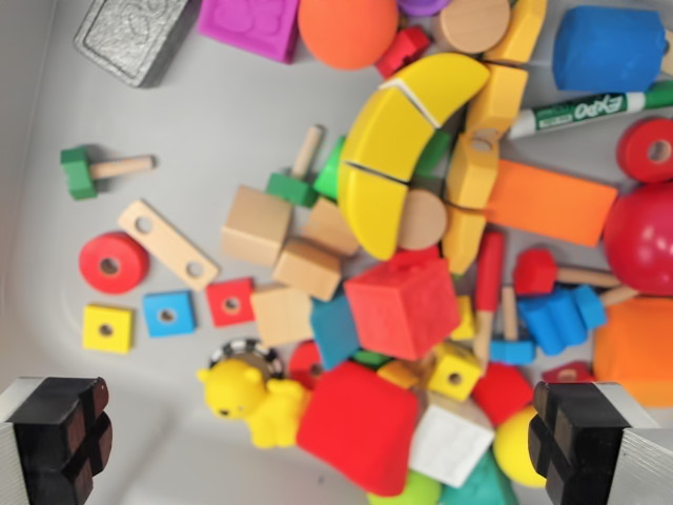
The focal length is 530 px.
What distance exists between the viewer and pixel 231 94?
388 millimetres

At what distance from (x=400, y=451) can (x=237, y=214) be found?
20.8 centimetres

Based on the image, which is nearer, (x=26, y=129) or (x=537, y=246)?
(x=26, y=129)

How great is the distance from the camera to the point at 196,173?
0.403 metres

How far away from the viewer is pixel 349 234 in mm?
391

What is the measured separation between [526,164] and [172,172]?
0.268 m

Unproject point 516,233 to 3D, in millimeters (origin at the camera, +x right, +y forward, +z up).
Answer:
(135, 419, 17)

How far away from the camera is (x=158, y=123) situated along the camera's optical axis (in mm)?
392

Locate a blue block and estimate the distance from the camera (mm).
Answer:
(610, 47), 344 mm

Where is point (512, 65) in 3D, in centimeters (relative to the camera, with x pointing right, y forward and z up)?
(11.7, 37.5, 13.2)

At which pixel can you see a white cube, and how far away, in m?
(451, 442), 0.410 m

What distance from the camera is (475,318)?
16.77 inches

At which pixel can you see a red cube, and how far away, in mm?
(403,305), 355 mm

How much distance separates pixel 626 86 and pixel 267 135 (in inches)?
9.92

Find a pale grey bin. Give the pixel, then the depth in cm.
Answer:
(200, 105), 38.9 cm

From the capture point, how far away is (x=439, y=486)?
434mm

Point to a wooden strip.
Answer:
[169, 244]

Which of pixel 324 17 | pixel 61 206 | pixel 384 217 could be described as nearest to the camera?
pixel 324 17

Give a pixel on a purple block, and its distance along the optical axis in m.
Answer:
[252, 23], 0.326 m

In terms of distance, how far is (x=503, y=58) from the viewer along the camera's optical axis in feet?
1.141

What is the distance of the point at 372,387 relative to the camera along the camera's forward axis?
38.1 centimetres

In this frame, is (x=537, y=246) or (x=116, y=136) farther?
(x=537, y=246)

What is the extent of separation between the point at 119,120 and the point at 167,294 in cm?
13.5
